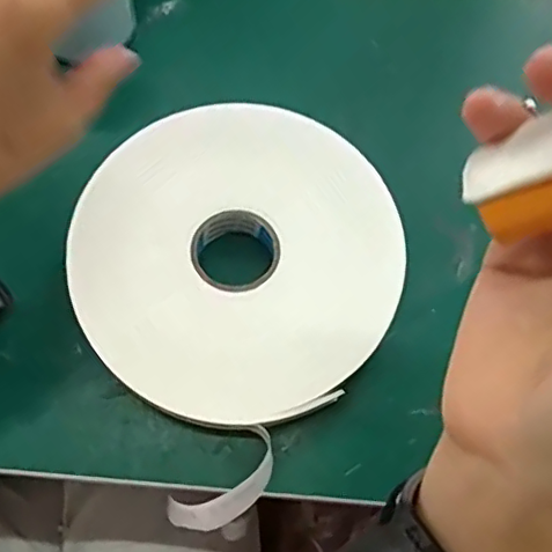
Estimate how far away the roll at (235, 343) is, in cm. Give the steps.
Opposite edges: (229, 102), (229, 525)
Actual size ≈ 20.5 cm
Size in the image = 525 − 102 = 423 px
Focal length ≈ 650 px
Depth = focal length × actual size ÷ size in the image = 650 × 20.5 ÷ 423 = 31.5 cm
